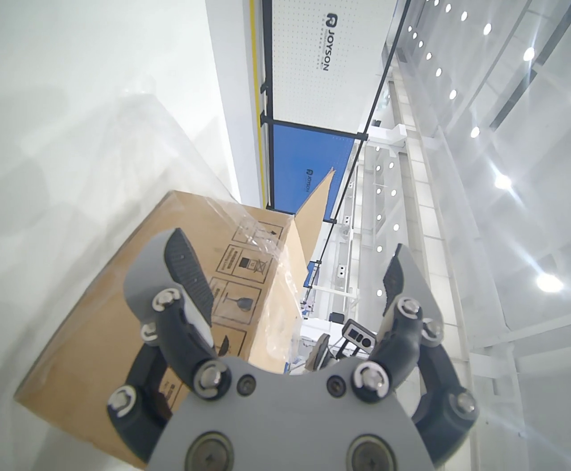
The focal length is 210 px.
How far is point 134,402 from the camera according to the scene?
6.4cm

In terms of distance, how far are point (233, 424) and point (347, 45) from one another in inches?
89.41

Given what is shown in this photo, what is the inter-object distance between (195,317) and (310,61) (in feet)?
7.519

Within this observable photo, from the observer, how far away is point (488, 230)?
483.4 cm

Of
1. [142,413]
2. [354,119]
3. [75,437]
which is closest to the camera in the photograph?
[142,413]

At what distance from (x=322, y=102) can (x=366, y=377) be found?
238.7cm

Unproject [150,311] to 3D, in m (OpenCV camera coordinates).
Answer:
(-0.052, 0.029, 0.077)

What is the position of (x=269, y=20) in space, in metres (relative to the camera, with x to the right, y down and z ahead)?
(-0.174, -1.722, 1.606)

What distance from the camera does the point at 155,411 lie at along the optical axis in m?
0.068

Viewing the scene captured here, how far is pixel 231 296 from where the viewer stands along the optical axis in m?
0.192

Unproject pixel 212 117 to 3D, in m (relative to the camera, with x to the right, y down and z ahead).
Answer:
(-0.116, -0.175, 0.309)

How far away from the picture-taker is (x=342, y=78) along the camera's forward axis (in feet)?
5.996

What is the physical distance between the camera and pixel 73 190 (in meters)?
0.152

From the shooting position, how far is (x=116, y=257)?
0.683 ft

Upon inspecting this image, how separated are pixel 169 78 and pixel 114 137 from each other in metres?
0.093

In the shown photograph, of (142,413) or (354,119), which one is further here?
(354,119)

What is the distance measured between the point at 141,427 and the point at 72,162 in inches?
7.18

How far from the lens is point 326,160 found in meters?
2.497

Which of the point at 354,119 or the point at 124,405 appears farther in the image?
the point at 354,119

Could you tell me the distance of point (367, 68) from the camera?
5.650 feet

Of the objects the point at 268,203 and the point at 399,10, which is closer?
the point at 399,10

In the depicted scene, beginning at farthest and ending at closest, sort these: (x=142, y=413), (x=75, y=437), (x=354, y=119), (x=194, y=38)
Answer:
1. (x=354, y=119)
2. (x=194, y=38)
3. (x=75, y=437)
4. (x=142, y=413)

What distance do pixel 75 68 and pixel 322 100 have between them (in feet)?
7.417
